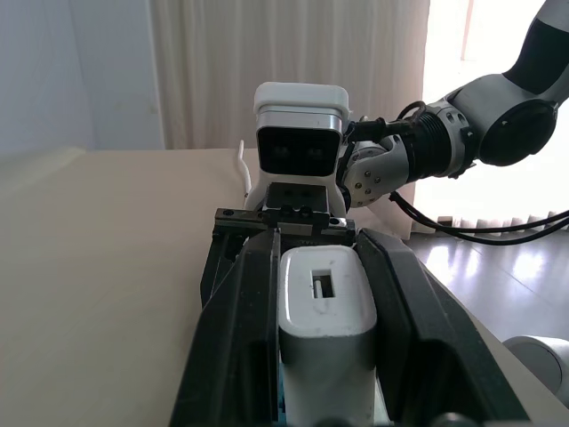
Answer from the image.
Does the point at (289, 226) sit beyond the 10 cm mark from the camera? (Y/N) Y
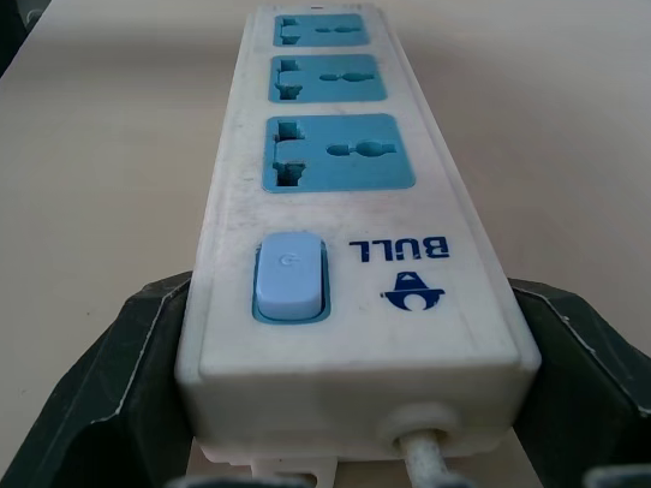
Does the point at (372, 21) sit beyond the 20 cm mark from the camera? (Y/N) N
